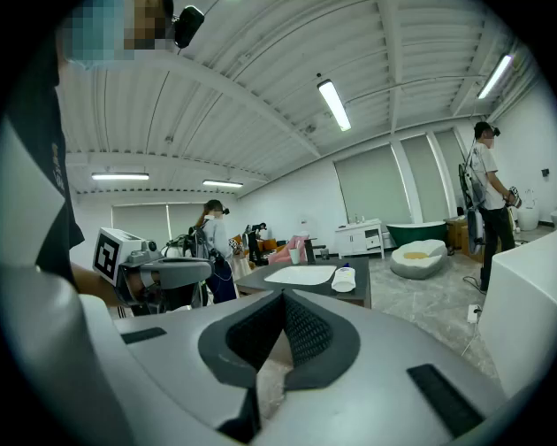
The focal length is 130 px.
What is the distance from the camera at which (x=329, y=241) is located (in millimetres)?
3458

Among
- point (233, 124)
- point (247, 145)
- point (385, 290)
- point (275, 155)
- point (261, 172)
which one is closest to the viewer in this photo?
point (385, 290)

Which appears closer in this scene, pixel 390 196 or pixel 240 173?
pixel 390 196

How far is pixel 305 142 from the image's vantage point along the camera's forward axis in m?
2.533

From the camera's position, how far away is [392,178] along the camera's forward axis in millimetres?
2495

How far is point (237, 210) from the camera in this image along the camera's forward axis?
5478mm

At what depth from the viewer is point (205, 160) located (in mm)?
2717

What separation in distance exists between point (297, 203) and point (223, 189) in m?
2.926

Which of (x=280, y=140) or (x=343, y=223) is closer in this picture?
(x=280, y=140)

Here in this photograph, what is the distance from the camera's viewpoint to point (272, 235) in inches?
178.77

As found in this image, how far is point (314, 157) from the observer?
3318 millimetres

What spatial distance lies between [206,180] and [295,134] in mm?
2326

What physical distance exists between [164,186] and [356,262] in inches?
190.28

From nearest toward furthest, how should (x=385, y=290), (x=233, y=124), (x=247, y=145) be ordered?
(x=385, y=290)
(x=233, y=124)
(x=247, y=145)

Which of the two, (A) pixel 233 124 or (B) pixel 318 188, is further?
(B) pixel 318 188

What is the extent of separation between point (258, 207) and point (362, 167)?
3561 millimetres

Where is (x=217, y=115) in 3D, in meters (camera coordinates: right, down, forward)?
(-0.927, -1.629, 1.616)

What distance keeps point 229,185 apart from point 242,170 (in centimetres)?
56.3

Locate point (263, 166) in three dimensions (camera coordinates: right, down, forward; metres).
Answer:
(-0.449, -1.615, 3.666)

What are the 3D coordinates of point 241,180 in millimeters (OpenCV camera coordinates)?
(-1264, -1474, 4404)

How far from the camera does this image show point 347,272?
51.6cm

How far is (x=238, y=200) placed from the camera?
18.215 ft

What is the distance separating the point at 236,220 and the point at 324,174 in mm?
3810
